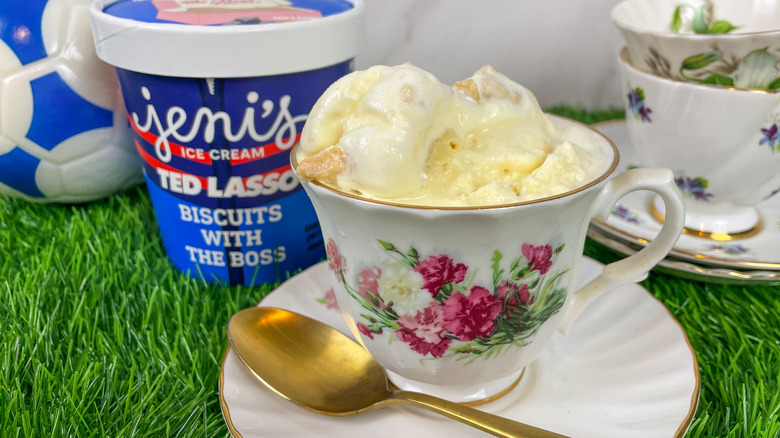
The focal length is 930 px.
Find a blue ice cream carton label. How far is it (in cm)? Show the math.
Pixel: (228, 171)
Endpoints: (198, 79), (264, 281)
Size in pixels = sqrt((264 - 198)^2 + (281 - 79)^2) = 213 px
Real size ≈ 7.3 cm
Depth = focal length * real size / size in pixels = 930 * 7.3 / 213 = 31.9 cm
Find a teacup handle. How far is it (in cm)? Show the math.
Pixel: (648, 252)
Endpoints: (566, 332), (670, 170)
Size in pixels = sqrt((670 - 566)^2 + (332 - 170)^2) = 193 px
Real size ≈ 5.3 cm
Depth = focal length * real size / size in pixels = 930 * 5.3 / 193 = 25.5 cm
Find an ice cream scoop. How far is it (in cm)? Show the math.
Pixel: (438, 139)
Endpoints: (303, 130), (606, 160)
Size in pixels = sqrt((606 - 303)^2 + (160 - 130)^2) = 304 px
Real size ≈ 7.9 cm
Depth = focal length * real size / size in pixels = 930 * 7.9 / 304 = 24.2 cm
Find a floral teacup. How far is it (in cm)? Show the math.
Pixel: (475, 274)
Endpoints: (343, 310), (682, 223)
Size in pixels = sqrt((682 - 343)^2 + (310 - 223)^2) = 350 px
Real size ≈ 9.3 cm
Depth = focal length * real size / size in pixels = 930 * 9.3 / 350 = 24.7 cm
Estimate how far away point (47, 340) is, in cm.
28.9
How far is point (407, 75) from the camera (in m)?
0.24
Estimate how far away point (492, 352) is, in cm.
25.4
